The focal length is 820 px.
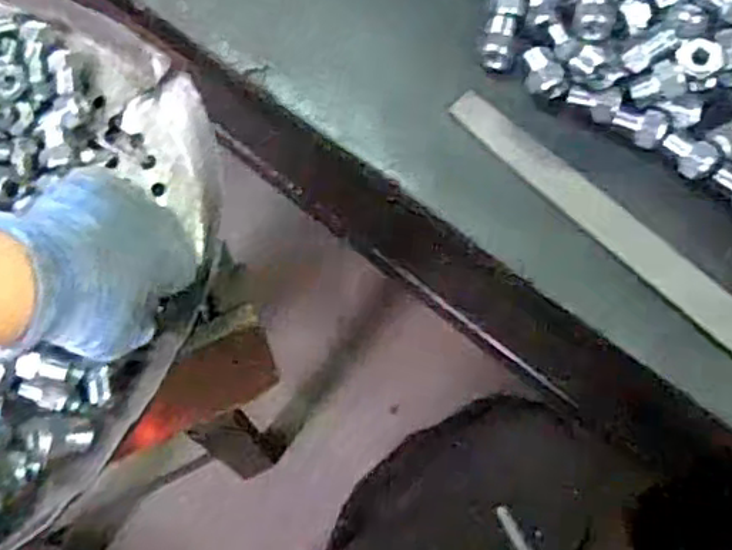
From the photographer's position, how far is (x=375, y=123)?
1.592 feet

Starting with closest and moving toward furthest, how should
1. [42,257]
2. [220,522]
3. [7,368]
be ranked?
1. [42,257]
2. [7,368]
3. [220,522]

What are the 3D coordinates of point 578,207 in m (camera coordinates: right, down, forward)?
(0.121, -0.039, 0.460)

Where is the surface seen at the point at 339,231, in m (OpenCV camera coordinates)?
(-0.032, -0.056, 1.017)

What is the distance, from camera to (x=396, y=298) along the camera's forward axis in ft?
3.319

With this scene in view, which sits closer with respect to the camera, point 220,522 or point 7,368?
point 7,368

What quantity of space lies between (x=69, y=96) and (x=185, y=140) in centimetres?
8.3

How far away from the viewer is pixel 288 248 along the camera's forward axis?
1.022 m

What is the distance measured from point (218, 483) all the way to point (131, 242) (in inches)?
25.80

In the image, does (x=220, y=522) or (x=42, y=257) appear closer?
(x=42, y=257)

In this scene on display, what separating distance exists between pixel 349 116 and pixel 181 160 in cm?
11.8

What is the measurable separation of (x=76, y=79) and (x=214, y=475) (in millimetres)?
584

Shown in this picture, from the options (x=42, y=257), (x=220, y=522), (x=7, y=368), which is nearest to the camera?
(x=42, y=257)

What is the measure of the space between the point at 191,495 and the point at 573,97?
2.326 ft

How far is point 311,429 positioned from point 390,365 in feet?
0.404

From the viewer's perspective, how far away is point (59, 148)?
530mm

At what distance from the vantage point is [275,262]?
3.365 feet

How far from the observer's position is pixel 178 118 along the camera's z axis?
0.529 meters

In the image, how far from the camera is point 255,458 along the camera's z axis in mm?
1015

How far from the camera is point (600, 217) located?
45.6 centimetres

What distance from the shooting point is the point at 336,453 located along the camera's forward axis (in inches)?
39.99

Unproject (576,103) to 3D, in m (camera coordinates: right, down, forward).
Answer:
(0.122, -0.100, 0.467)
